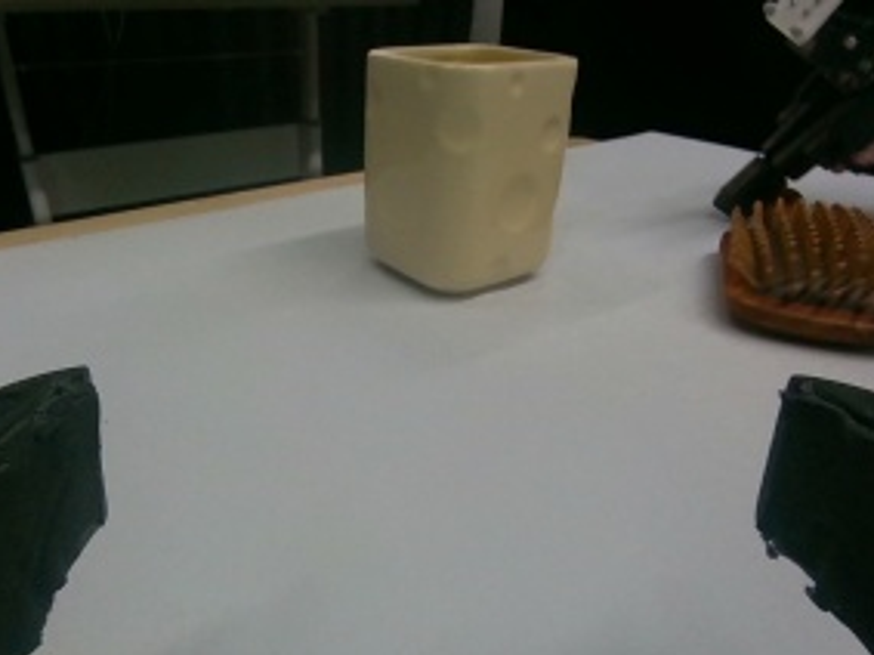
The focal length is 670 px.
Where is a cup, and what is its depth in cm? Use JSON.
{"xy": [470, 100], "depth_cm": 29.3}
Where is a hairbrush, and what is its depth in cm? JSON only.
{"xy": [823, 282], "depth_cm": 30.1}
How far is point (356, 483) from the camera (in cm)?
22.2
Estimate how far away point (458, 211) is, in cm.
31.9
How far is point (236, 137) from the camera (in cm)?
180.9
